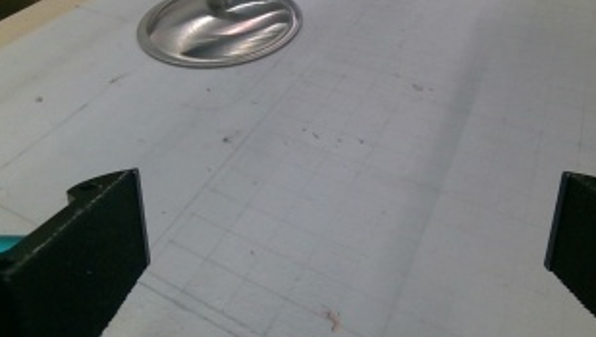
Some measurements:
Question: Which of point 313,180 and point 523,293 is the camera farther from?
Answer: point 313,180

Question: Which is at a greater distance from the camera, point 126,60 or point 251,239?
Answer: point 126,60

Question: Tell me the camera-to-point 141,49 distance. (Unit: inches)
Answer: 14.0 inches

